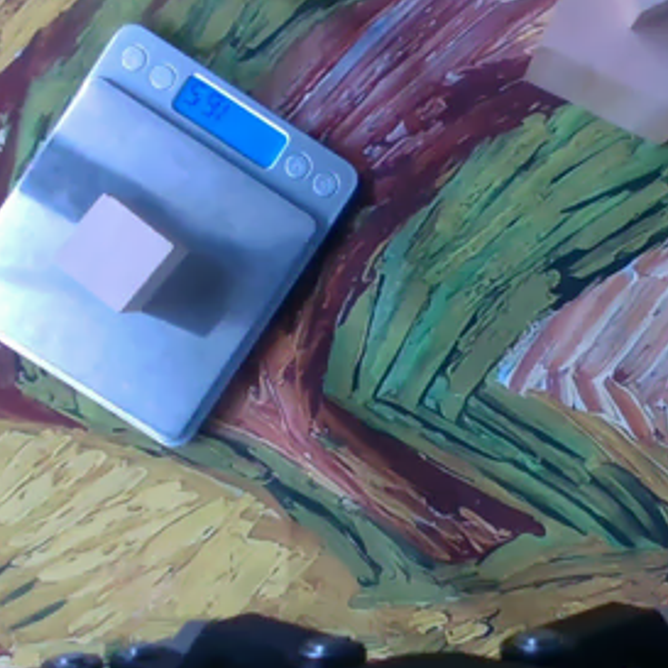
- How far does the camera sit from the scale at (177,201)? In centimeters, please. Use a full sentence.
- The distance from the camera to the scale at (177,201) is 40.8 centimeters.
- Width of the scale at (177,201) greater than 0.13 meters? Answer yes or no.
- No.
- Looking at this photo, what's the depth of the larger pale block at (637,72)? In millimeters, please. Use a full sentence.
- Looking through the camera, the larger pale block at (637,72) is about 364 millimeters away.
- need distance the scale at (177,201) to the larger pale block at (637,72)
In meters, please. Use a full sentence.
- As the crow flies, the scale at (177,201) to the larger pale block at (637,72) is 0.172 meters.
